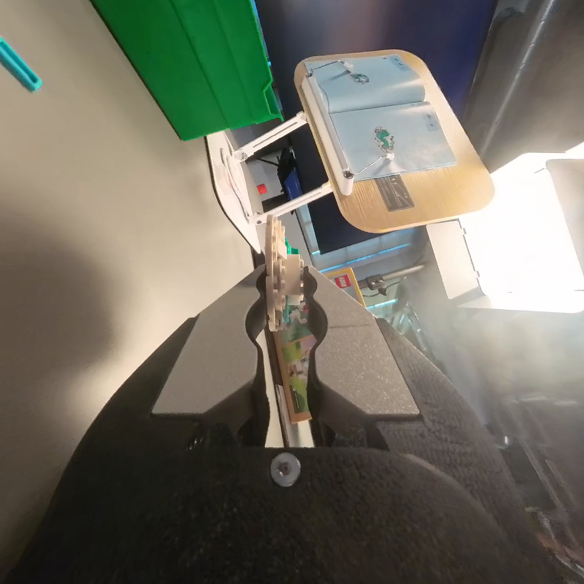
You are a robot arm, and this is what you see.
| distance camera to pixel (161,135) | 21.5 cm. |
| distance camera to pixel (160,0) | 17.3 cm. |
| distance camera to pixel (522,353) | 319.0 cm. |
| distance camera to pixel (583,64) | 194.1 cm. |
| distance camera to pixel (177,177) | 22.3 cm. |
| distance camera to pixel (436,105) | 42.0 cm. |
